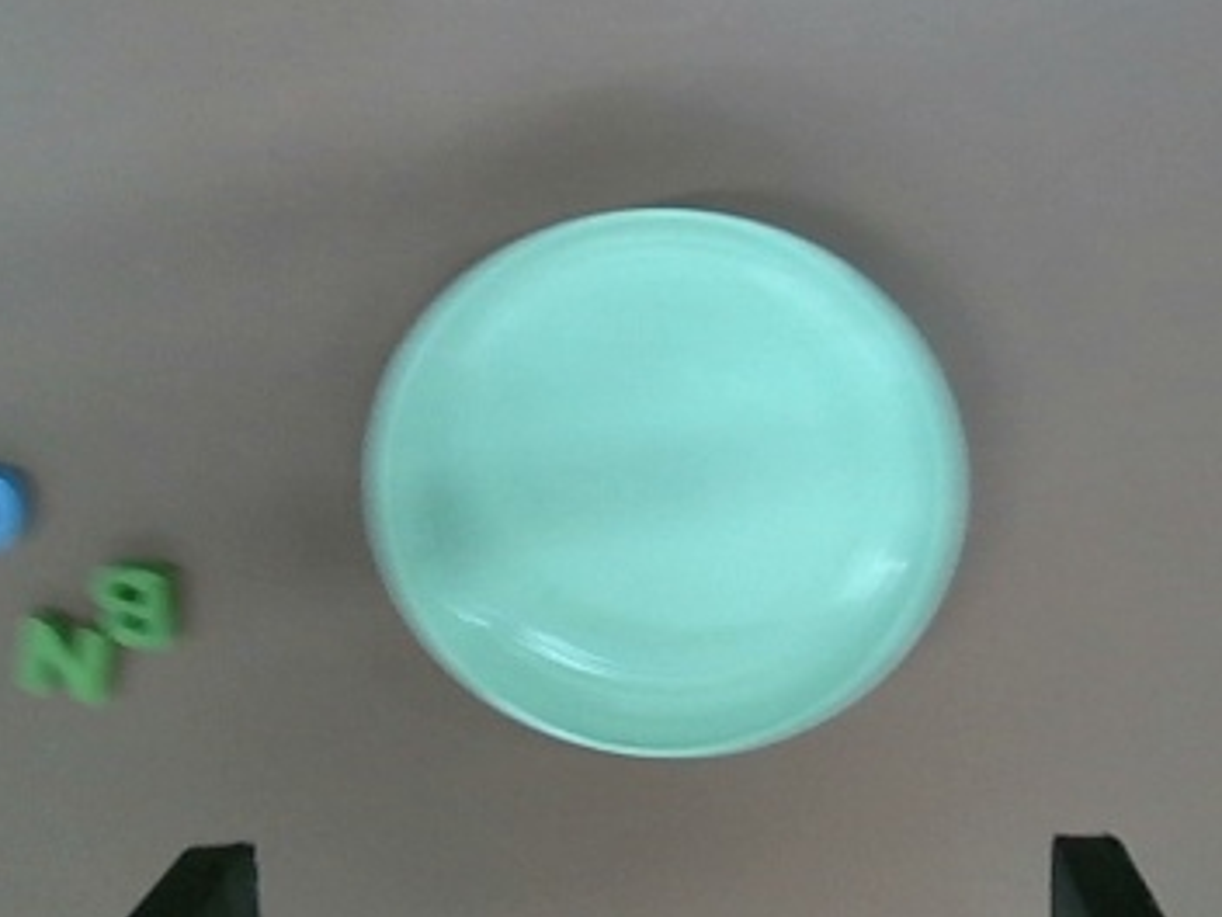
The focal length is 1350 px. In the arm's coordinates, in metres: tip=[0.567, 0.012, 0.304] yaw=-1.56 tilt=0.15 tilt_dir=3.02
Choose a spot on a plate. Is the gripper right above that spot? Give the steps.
Plate: pixel (671, 456)
Spot straight below the gripper: (720, 312)
Offset right in the image ≈ -0.018 m
Offset up in the image ≈ -0.052 m
Image right, in the arm's axes = (cos(yaw), sin(yaw)) = (cos(-1.56), sin(-1.56)) = (0.011, -1.000)
Image up, in the arm's axes = (-sin(yaw), cos(yaw)) = (1.000, 0.011)
Move = offset right × image right + offset up × image up = -0.018 × (0.011, -1.000) + (-0.052) × (1.000, 0.011) = (-0.052, 0.017) m
New position = tip + move = (0.567, 0.012) + (-0.052, 0.017) = (0.515, 0.029) m
Length of the move = √((-0.052)² + 0.017²) = 0.055 m
Lined up (within 0.02 m)? 0.055 ≥ 0.02, so no
